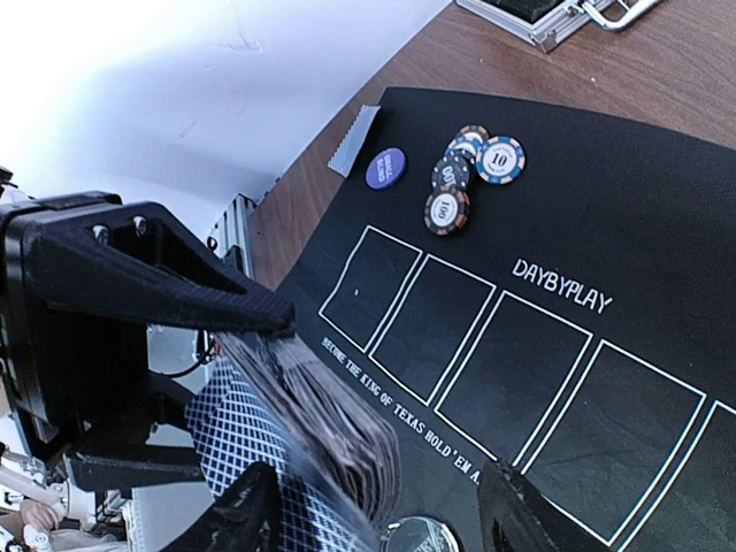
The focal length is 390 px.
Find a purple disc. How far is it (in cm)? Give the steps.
Position in the image: (386, 167)
Endpoints: (369, 185), (403, 152)
Apparent size = √((403 − 369)² + (185 − 152)²) = 47 px
True size ≈ 4.6 cm
Depth = focal length × true size ÷ apparent size = 390 × 4.6 ÷ 47 = 38.2 cm
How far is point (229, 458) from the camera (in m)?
0.100
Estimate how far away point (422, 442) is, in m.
0.252
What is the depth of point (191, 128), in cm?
51.7
